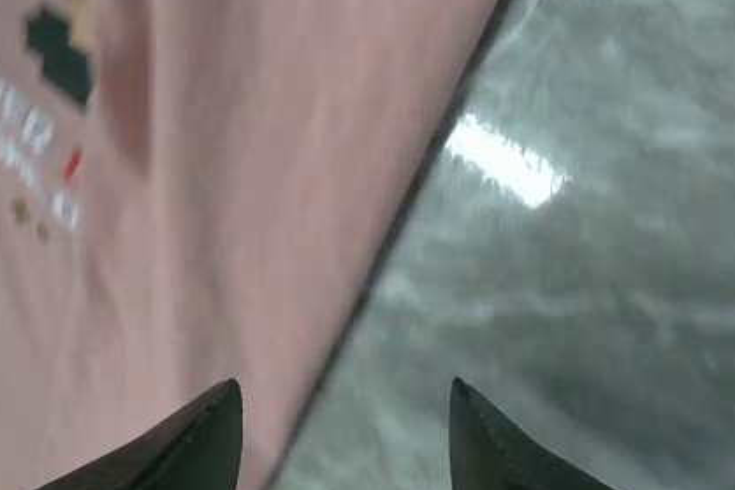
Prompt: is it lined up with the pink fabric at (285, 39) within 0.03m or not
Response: No

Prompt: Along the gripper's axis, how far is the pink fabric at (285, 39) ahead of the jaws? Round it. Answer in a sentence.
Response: Counting only the direction the gripper points, the pink fabric at (285, 39) is ahead of the jaw tips by 3in.

